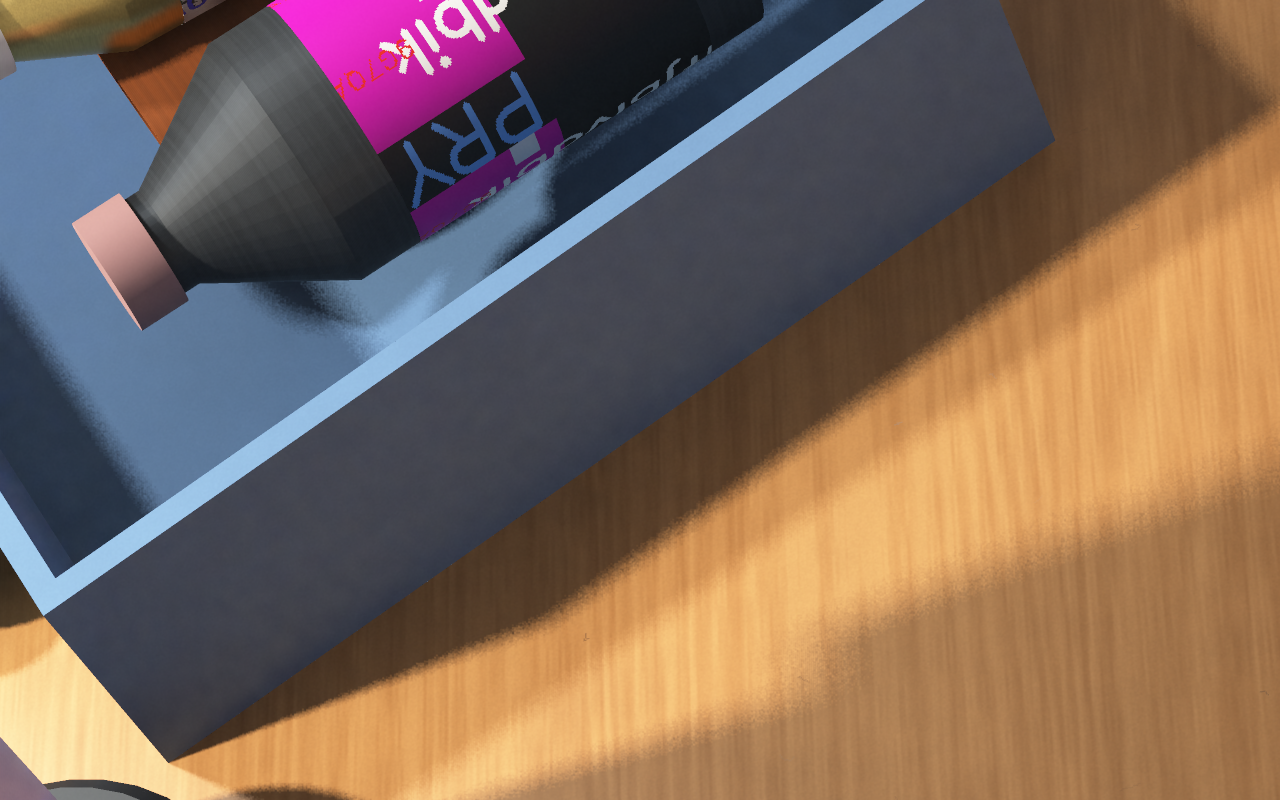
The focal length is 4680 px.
How far away does point 823,71 sit from the point where this was shot? Roughly is fine. Answer: roughly 107 centimetres
How far does the camera sit from the bottle at 376,130? Roughly is fine. Answer: roughly 107 centimetres
Give the depth of point 122,259 relative to the camera. Roughly is fine. Answer: roughly 108 centimetres
Find out if point 499,345 is farther than 44 centimetres from the camera Answer: yes
How far apart are point 849,240 and the bottle at 376,130 in real space, point to point? Roughly is fine. Answer: roughly 12 centimetres
What's the distance from my viewpoint to point 849,240? Roughly is fine. Answer: roughly 111 centimetres
